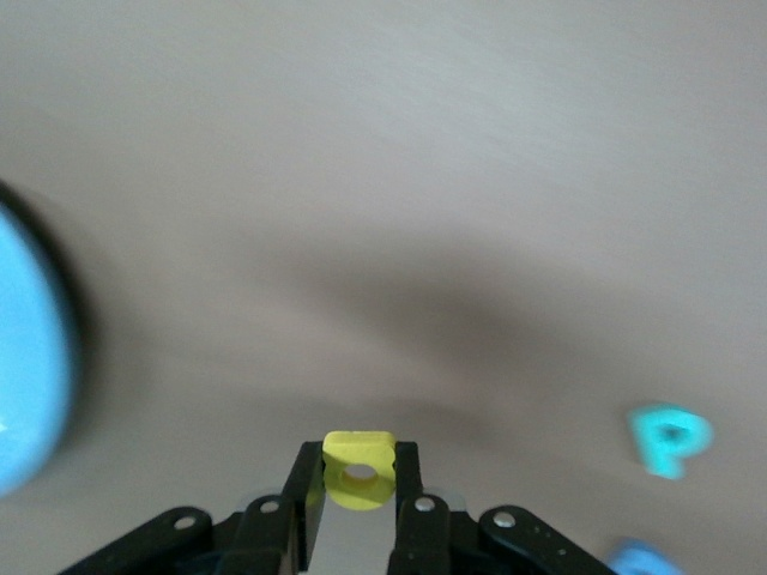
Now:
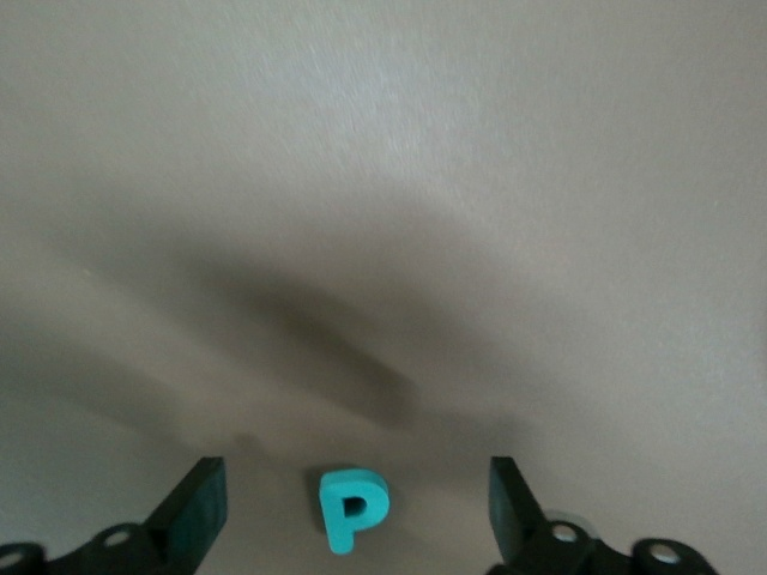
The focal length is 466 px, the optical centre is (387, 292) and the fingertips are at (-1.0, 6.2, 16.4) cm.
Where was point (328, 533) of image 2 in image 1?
[650, 461]
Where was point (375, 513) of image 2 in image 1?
[695, 439]
